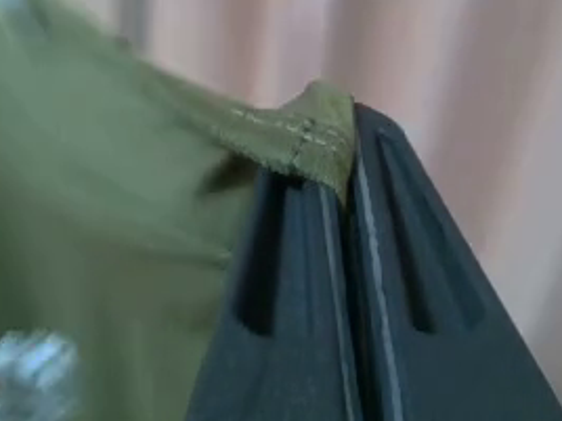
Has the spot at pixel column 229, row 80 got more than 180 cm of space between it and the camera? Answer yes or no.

No.

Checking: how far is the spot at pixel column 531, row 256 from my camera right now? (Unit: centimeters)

79.9

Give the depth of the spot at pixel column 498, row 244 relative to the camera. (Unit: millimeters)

807

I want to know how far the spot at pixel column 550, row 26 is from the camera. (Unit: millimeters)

635

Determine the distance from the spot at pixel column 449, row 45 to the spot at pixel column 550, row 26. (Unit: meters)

0.118

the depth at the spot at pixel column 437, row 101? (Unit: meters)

0.774

